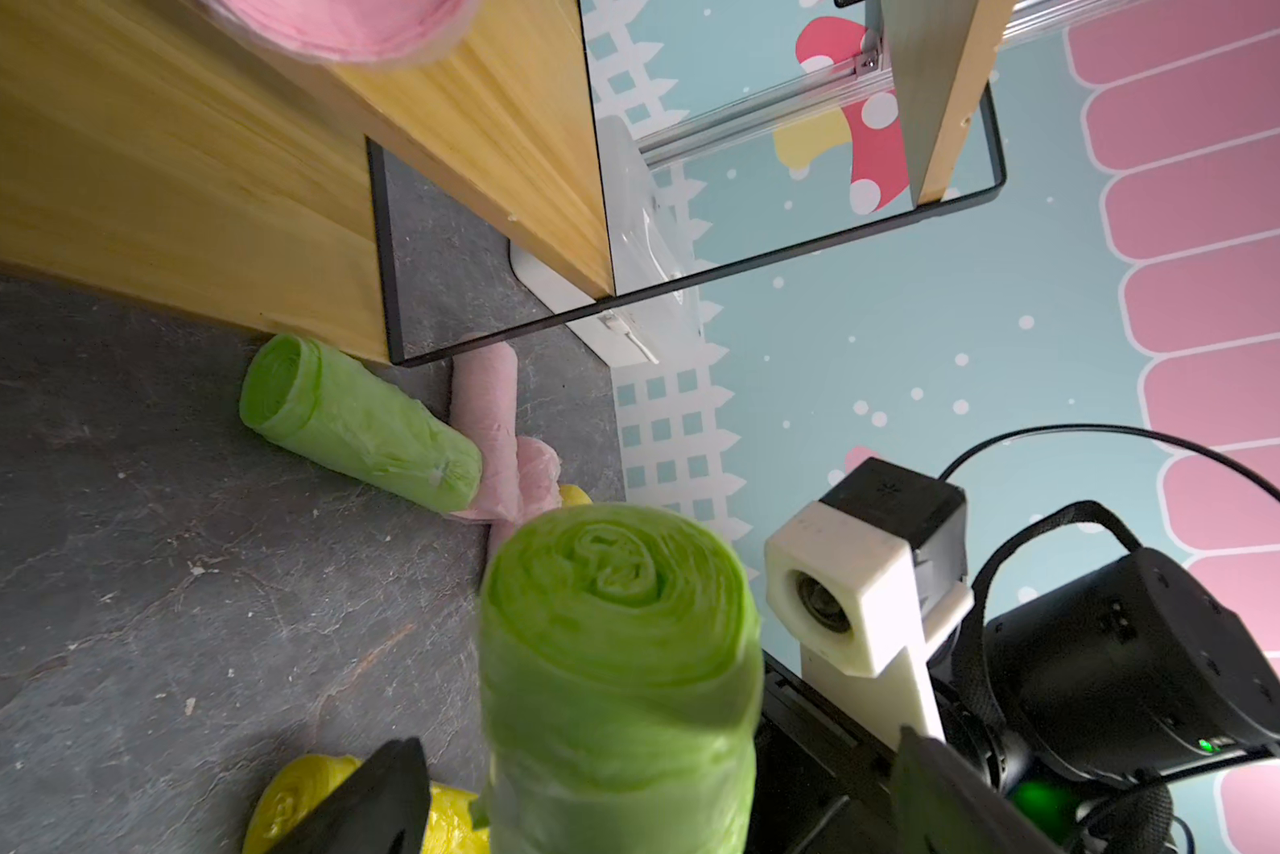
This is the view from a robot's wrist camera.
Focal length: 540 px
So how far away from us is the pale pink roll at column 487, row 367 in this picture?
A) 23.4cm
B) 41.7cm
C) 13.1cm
B)
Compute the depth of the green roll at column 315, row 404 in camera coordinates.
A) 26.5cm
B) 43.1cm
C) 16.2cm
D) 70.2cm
A)
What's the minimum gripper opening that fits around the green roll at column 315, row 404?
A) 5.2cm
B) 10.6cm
A)
